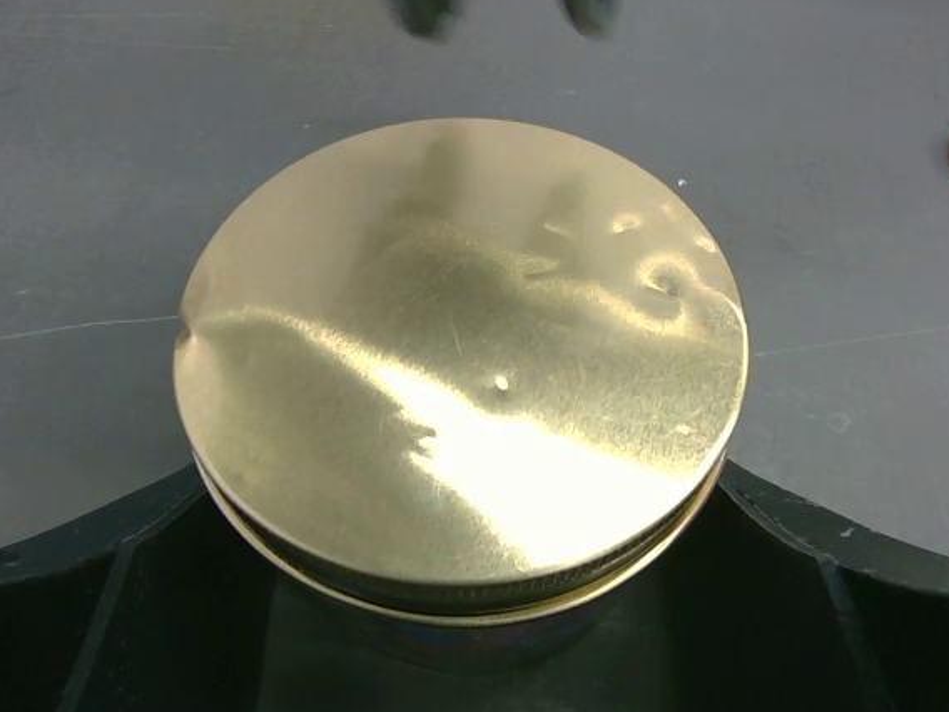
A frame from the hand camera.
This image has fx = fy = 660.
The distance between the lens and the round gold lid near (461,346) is 3.4 inches.
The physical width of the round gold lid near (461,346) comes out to 3.1 inches.
